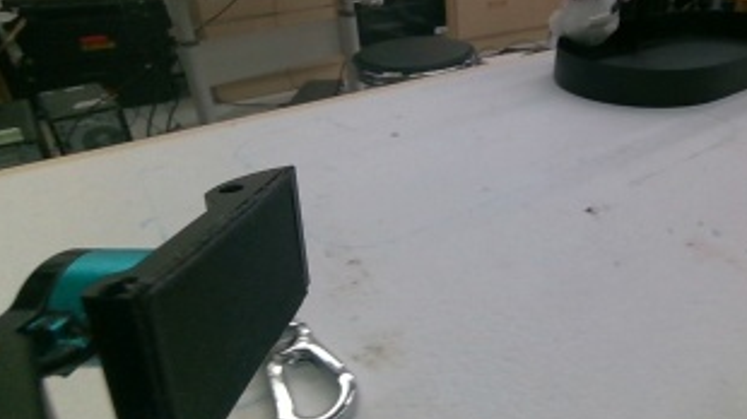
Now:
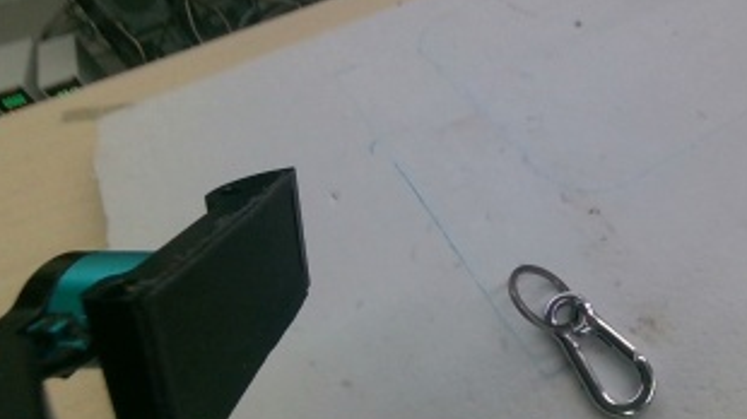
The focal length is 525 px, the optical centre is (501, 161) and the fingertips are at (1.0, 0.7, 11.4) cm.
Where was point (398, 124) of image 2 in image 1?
[183, 205]
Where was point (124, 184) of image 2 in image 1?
out of view
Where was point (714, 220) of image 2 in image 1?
[473, 263]
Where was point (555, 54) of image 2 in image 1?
[365, 153]
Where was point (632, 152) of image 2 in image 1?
[410, 217]
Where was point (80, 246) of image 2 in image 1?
out of view
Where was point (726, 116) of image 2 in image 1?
[508, 190]
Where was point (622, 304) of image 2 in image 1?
[353, 335]
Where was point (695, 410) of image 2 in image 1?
out of view
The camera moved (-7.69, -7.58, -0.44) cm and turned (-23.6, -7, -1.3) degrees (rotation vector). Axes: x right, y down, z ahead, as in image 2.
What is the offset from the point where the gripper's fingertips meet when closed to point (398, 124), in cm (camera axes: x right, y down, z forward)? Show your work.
Same point in image 1: (183, 205)
Lens distortion: small
Corrected for the turn = (183, 205) rotated by (23.6, 7, 1.3) degrees = (253, -20)
Shift in x = 253 - 398 = -145 px
Pixels from centre = 253 - 501 = -248 px
Depth = (focal length × move right - pixels from centre × move ahead) / shift = (525 × (-7.69) - (-248) × (-0.44)) / (-145) = (-4037.25 - 109.12) / (-145) = -4146.37 / (-145) = 28.6 cm
Right of the camera = (x - centre x) × depth / focal length = (398 - 501) × 28.6 / 525 = -5.6 cm
Down from the camera = (y - centre y) × depth / focal length = (124 - 161) × 28.6 / 525 = -2.0 cm
Offset = (right, down, depth) - fingertips = (-5.6, -2.0, 28.6) - (1.0, 0.7, 11.4) = (-6.6, -2.7, 17.2) cm
Is that point where the fingertips would close? no
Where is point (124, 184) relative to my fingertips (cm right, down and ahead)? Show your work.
Same point in image 1: out of view, so can't triangulate
Depth by eye ≈ 26.6 cm
Right of the camera ≈ -19.3 cm
Down from the camera ≈ 1.2 cm
Offset = (right, down, depth) - fingertips = (-19.3, 1.2, 26.6) - (1.0, 0.7, 11.4) = (-20.3, 0.5, 15.2) cm
Is that point where the fingertips would close? no
